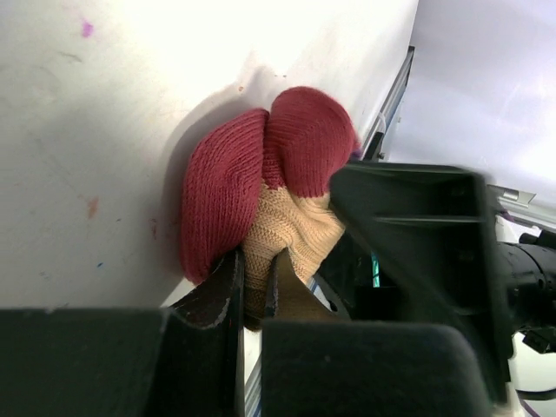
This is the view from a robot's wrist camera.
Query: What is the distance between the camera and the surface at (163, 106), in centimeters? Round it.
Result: 10 cm
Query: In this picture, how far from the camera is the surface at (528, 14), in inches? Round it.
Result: 18 in
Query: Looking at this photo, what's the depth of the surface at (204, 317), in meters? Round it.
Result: 0.07 m
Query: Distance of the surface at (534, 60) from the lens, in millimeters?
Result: 496 mm
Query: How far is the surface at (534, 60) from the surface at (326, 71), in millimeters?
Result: 470 mm
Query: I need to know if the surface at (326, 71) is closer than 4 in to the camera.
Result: Nope
